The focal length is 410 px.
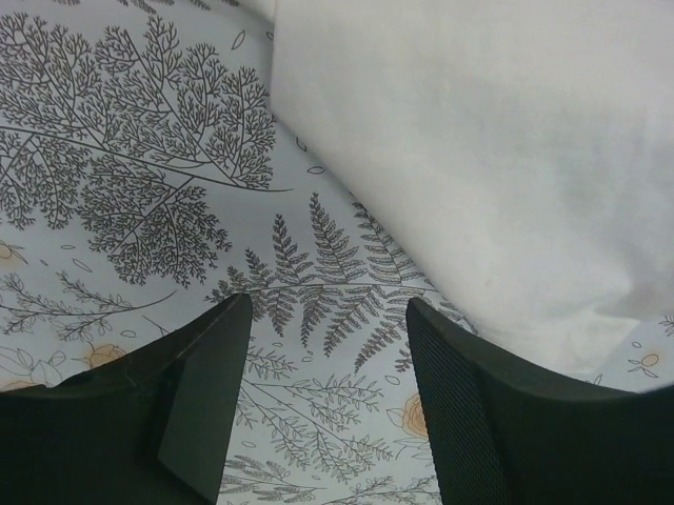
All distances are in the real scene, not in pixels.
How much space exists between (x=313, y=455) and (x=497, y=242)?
0.15 metres

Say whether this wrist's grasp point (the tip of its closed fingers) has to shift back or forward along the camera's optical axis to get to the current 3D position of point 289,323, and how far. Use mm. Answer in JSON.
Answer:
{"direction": "forward", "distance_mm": 47}

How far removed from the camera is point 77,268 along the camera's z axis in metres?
0.18

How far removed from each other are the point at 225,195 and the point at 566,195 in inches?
5.59

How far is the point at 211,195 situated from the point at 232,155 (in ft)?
0.06

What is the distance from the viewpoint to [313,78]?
151 mm

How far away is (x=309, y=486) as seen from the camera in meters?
0.25

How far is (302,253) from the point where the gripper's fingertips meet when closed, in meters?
0.04

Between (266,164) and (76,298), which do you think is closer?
(266,164)

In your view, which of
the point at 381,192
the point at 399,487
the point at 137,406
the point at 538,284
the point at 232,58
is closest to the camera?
the point at 137,406

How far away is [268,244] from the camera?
0.18 meters

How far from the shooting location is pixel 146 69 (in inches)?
5.85

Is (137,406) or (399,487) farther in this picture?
(399,487)

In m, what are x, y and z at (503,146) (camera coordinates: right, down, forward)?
(0.069, -0.043, 0.163)

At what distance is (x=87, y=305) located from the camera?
0.621ft

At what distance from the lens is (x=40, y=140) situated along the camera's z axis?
0.16 meters

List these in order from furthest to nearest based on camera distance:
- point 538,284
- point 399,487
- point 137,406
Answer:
1. point 399,487
2. point 538,284
3. point 137,406

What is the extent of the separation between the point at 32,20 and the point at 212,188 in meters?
0.08

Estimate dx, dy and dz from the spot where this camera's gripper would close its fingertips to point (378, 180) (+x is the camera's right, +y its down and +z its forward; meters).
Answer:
(0.022, -0.049, 0.018)

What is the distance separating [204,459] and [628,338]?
0.21 m

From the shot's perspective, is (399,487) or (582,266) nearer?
(582,266)

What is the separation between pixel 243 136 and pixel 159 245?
0.06m

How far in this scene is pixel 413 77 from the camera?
0.496ft

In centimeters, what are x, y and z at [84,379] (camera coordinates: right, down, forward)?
(-4.5, 2.3, 7.6)

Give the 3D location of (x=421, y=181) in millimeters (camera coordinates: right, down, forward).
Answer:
(38, -31, 169)

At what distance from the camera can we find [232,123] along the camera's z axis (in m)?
0.16

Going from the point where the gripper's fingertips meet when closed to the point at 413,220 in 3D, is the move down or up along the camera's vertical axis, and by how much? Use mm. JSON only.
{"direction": "up", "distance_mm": 33}
